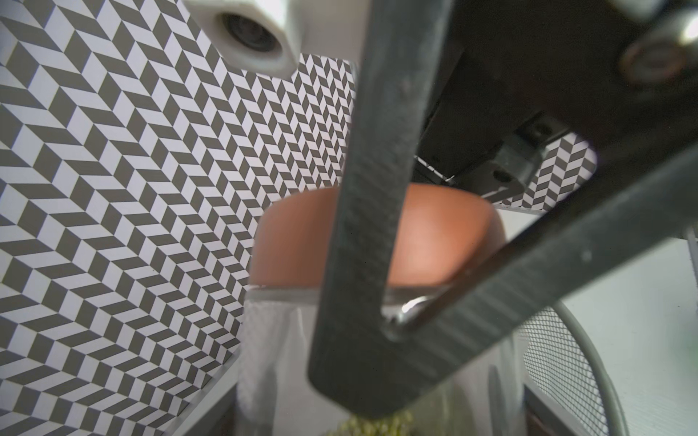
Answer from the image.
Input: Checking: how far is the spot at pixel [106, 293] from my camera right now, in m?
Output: approx. 0.33 meters
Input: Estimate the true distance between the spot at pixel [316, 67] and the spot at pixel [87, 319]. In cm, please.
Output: approx. 54 centimeters
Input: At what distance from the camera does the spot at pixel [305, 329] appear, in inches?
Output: approx. 2 inches
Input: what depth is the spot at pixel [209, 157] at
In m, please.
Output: approx. 0.39 meters
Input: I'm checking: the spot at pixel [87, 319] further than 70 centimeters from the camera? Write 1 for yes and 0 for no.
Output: 0
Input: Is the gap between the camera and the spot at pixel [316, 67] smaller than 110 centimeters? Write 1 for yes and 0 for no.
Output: 1
